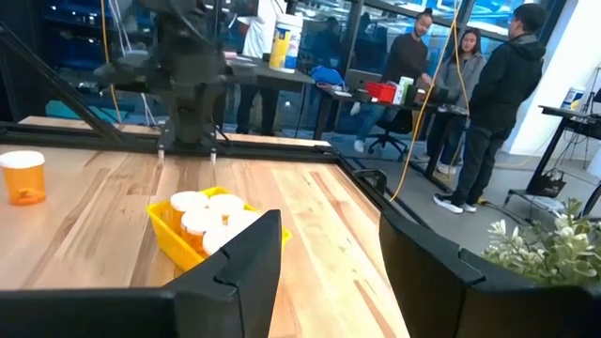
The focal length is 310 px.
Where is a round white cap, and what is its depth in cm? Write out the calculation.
Pixel: (201, 220)
Edges: (181, 221), (222, 221)
Apparent span = 222 - 181 = 41 px
Real span ~ 4.4 cm
Depth = focal length * real span / apparent span = 310 * 4.4 / 41 = 33.3 cm
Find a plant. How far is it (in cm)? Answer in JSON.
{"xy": [554, 254], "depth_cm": 16.4}
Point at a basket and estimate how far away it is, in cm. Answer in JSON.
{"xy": [186, 258], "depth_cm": 33.6}
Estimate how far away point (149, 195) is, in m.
0.502
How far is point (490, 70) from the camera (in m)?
2.281
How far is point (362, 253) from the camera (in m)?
0.462
